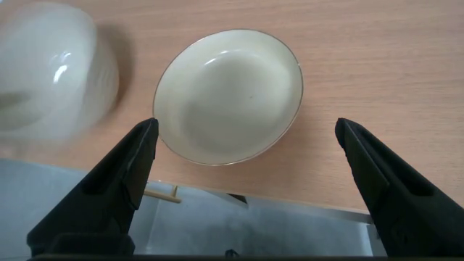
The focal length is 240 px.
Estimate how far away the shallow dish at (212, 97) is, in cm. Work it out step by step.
Actual span: about 15.4 cm
Opposite edges: (154, 97), (301, 97)
Span in the image = 301 - 154 = 147 px
Distance = focal length * actual span / span in the image = 240 * 15.4 / 147 = 25.1 cm
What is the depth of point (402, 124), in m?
0.203
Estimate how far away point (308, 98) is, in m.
0.237
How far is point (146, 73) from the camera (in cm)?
31.4
